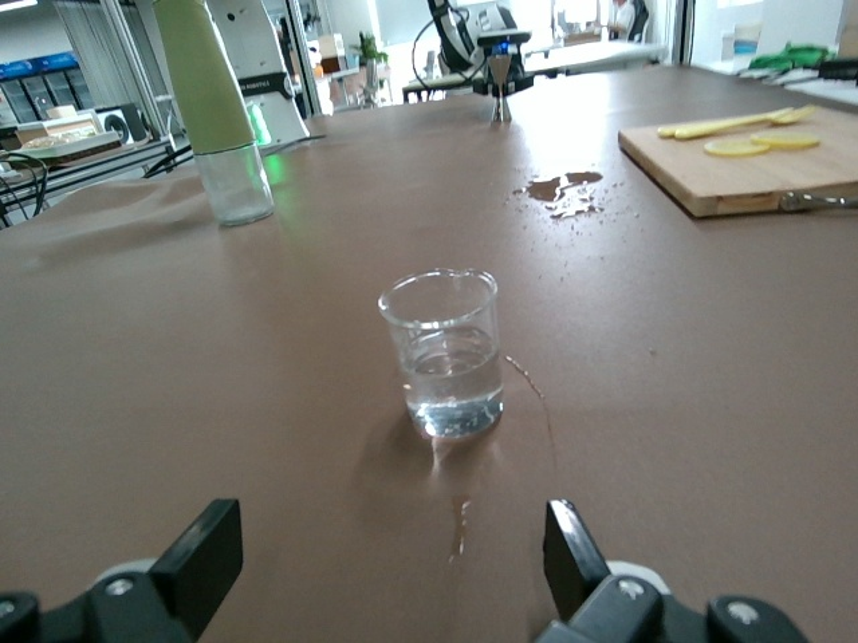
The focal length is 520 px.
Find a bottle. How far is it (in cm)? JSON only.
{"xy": [221, 137], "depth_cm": 56.6}
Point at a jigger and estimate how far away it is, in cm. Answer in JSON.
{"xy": [499, 63], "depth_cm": 98.2}
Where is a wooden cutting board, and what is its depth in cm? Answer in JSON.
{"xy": [711, 186], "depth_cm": 41.8}
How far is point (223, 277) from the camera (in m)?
0.449
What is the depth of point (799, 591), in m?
0.146
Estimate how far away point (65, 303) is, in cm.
45.1
